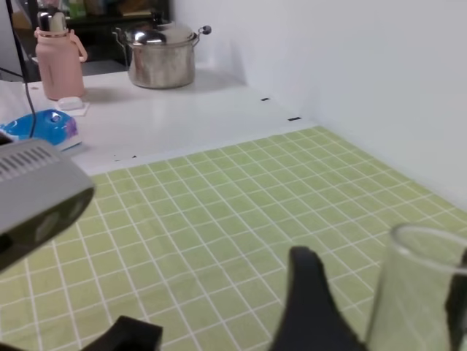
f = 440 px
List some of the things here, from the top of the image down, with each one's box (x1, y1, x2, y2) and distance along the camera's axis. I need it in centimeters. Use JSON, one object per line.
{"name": "pink water bottle", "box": [35, 9, 88, 100], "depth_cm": 113.3}
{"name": "stainless steel pot", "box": [114, 16, 212, 89], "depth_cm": 122.0}
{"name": "blue plastic packet", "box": [0, 109, 81, 151], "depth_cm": 90.5}
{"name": "green grid mat", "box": [0, 127, 467, 351], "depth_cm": 64.5}

